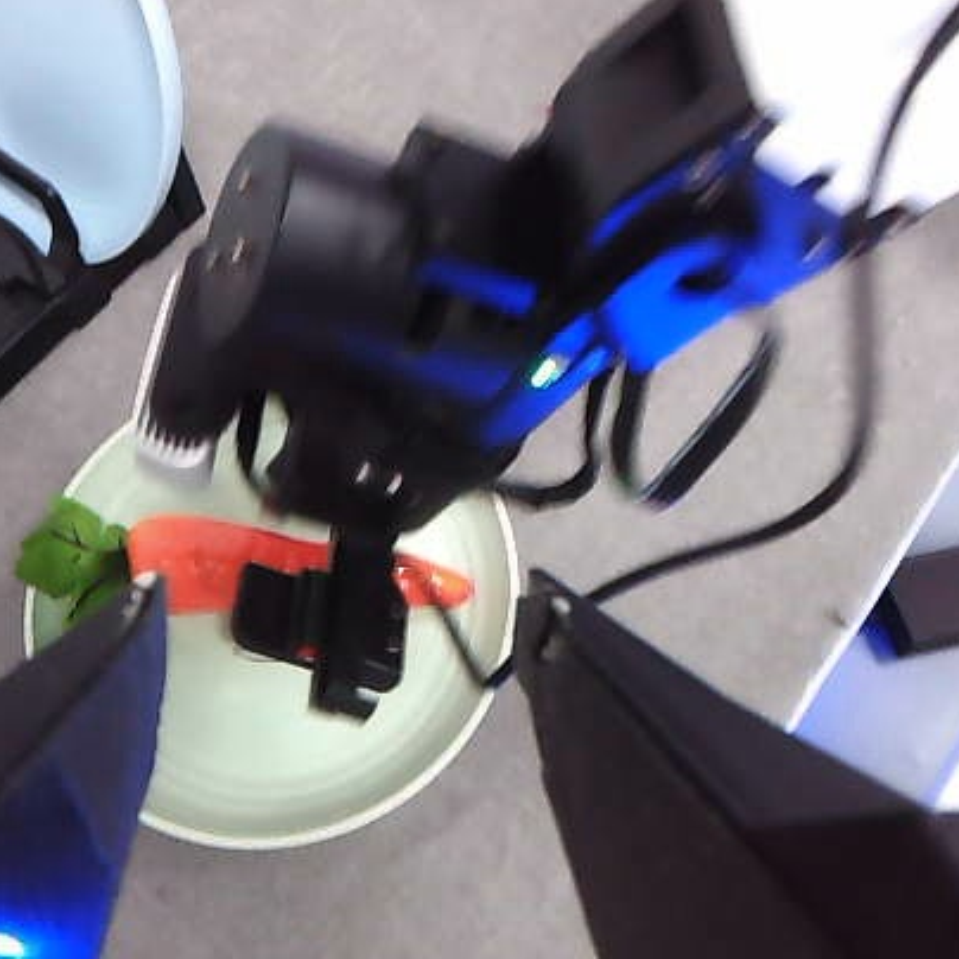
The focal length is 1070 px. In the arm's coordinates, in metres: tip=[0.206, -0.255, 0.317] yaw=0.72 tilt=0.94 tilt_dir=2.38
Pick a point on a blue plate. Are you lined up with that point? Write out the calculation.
Blue plate: at (36, 32)
Where the gripper would land, going straight down: (458, 931)
Offset right in the image ≈ -0.168 m
Offset up in the image ≈ 0.368 m
Image right, in the arm's axes = (cos(yaw), sin(yaw)) = (cos(0.72), sin(0.72)) = (0.752, 0.659)
Image up, in the arm's axes = (-sin(yaw), cos(yaw)) = (-0.659, 0.752)
Move = offset right × image right + offset up × image up = -0.168 × (0.752, 0.659) + 0.368 × (-0.659, 0.752) = (-0.369, 0.166) m
Goal = tip + move = (0.206, -0.255) + (-0.369, 0.166) = (-0.163, -0.089) m
Length of the move = √((-0.369)² + 0.166²) = 0.405 m
Lined up (within 0.02 m)? 0.405 ≥ 0.02, so no
